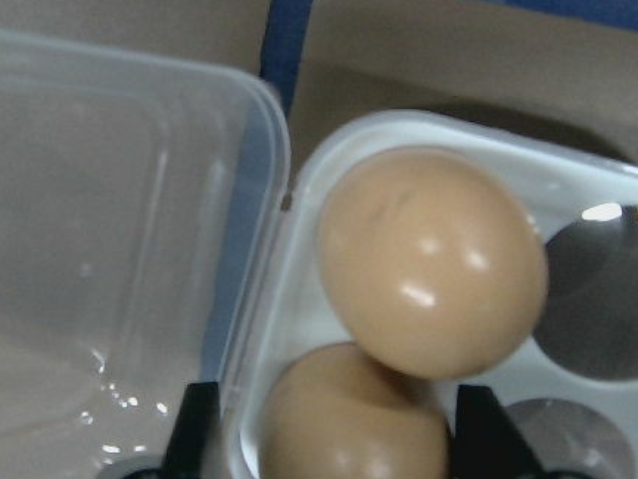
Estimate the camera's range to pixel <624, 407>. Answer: 16.8 centimeters
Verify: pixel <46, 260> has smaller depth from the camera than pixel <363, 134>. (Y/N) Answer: N
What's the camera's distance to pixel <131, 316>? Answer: 18.1 centimeters
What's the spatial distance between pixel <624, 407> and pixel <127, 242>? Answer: 12.7 centimeters
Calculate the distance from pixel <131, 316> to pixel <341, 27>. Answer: 9.3 centimeters
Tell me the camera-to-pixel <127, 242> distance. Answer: 17.5 centimeters
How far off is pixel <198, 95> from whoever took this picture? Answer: 16.7 centimeters
